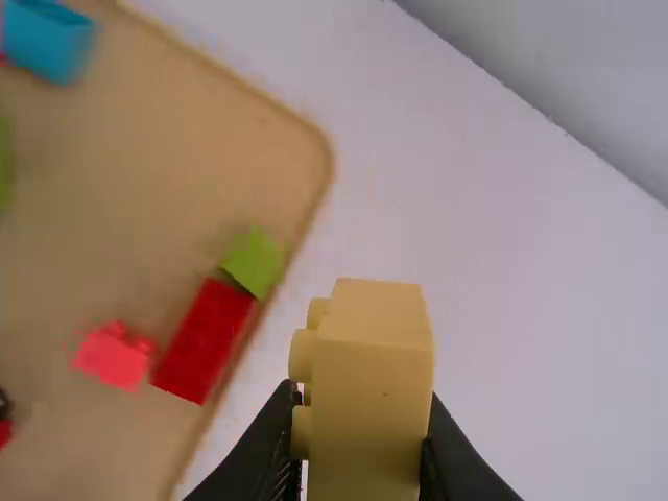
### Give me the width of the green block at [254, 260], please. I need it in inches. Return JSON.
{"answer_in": 1.3}

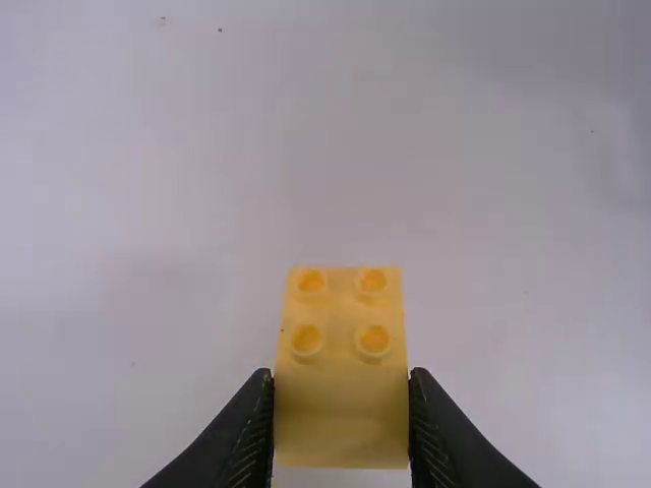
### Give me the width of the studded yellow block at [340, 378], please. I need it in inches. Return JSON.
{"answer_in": 1.2}

